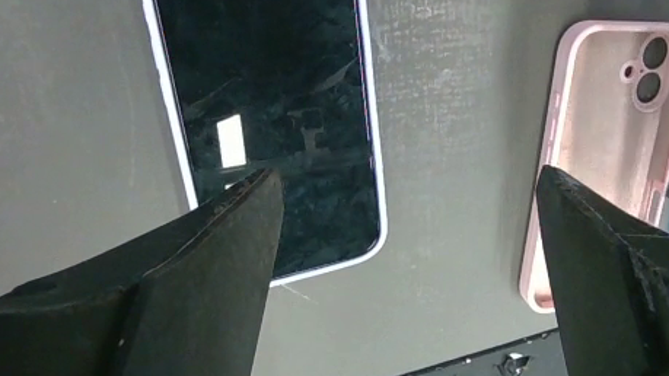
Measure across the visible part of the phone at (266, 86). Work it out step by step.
Actual size ≈ 7.5 cm
Endpoints: (163, 97), (371, 76)
Apparent size = √((371 - 163)² + (97 - 76)²) = 209 px
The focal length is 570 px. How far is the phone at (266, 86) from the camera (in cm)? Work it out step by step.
Distance = focal length × actual size / apparent size = 570 × 7.5 / 209 = 20.5 cm
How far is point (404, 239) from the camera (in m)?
0.263
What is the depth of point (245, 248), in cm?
11.9
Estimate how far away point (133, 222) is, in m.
0.216
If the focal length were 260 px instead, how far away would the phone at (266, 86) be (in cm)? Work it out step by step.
Distance = focal length × actual size / apparent size = 260 × 7.5 / 209 = 9.3 cm
